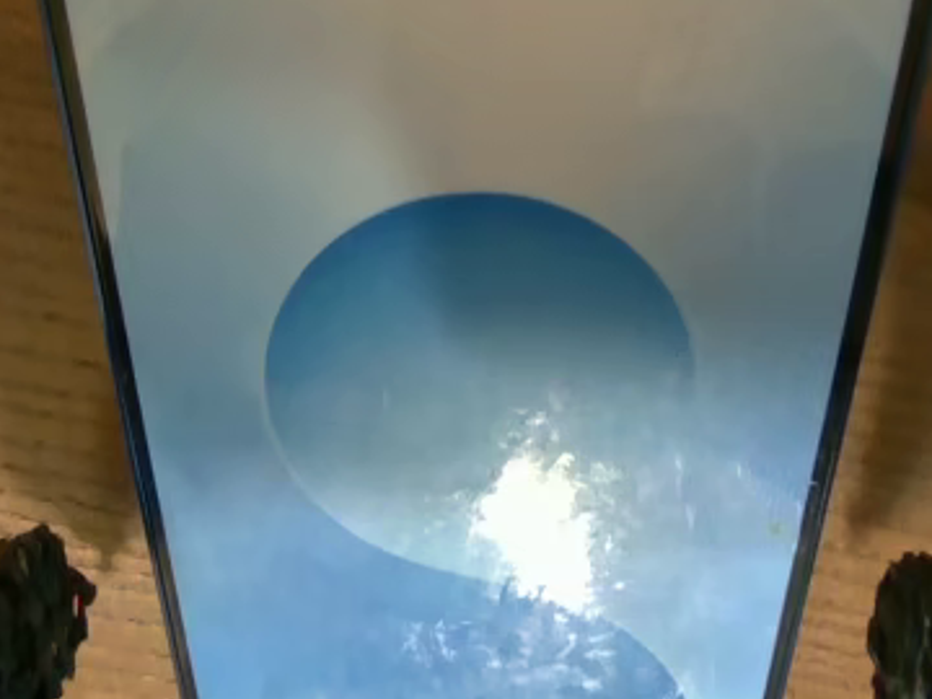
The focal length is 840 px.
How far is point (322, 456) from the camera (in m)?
0.090
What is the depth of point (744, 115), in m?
0.076
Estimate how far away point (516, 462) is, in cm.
9.0
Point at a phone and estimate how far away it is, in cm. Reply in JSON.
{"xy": [493, 94], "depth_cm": 7.5}
